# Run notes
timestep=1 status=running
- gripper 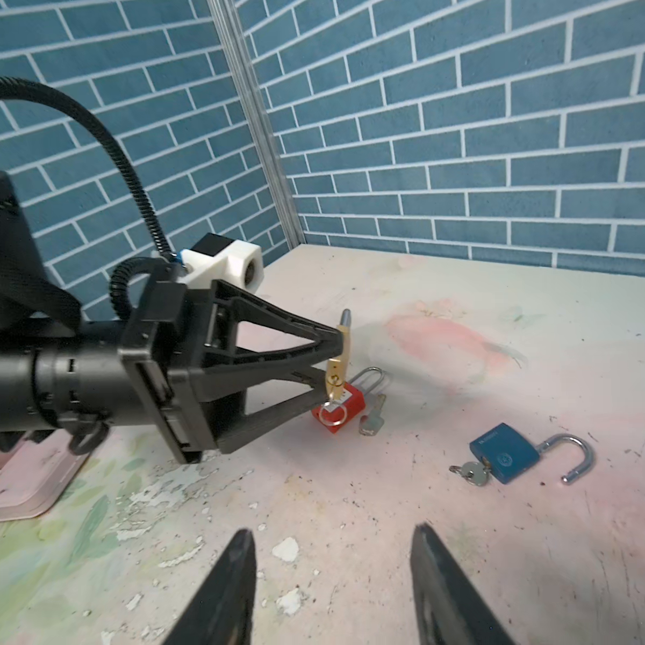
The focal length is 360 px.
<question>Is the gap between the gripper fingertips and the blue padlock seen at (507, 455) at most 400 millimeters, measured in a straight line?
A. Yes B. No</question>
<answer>A</answer>
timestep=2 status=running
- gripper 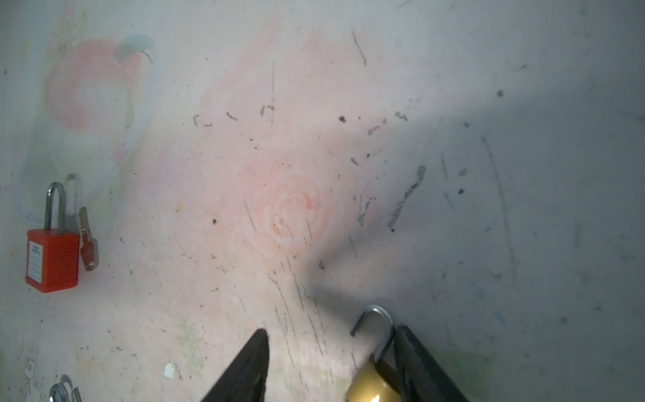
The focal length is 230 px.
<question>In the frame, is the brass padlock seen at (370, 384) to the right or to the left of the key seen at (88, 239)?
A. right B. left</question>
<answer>A</answer>
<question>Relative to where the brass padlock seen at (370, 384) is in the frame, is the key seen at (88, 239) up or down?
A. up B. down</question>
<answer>A</answer>
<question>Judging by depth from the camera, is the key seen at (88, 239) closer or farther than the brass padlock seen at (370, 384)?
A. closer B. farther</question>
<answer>B</answer>
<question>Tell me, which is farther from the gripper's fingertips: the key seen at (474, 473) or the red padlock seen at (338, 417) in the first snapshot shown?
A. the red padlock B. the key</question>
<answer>A</answer>
